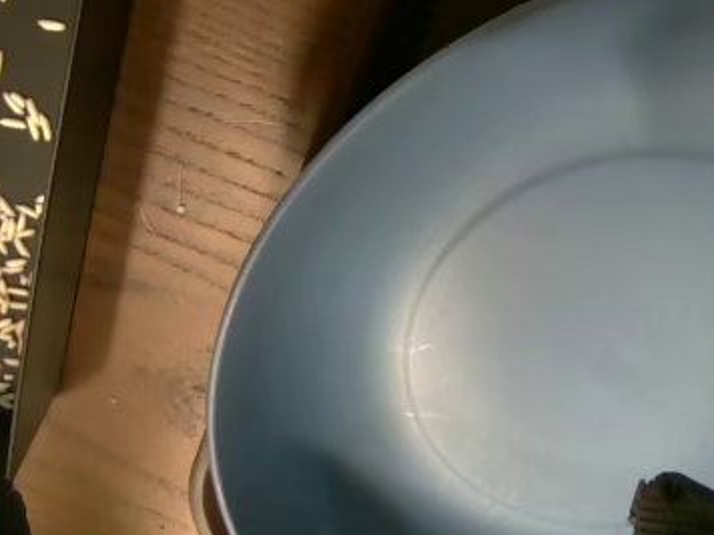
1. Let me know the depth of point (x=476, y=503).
Estimated at 20.1 cm.
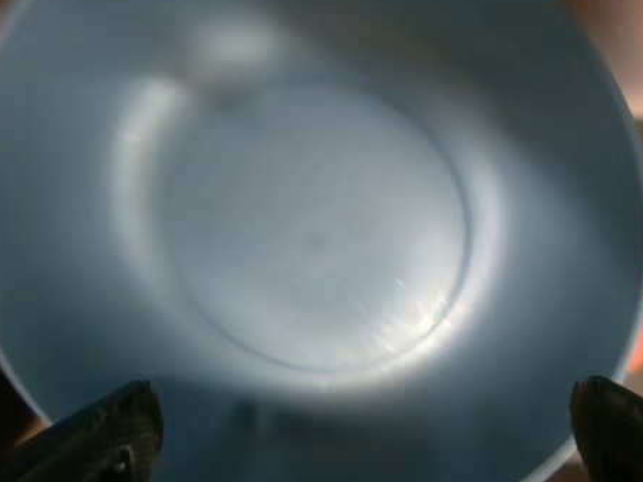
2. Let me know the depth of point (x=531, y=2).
Estimated at 11.4 cm.
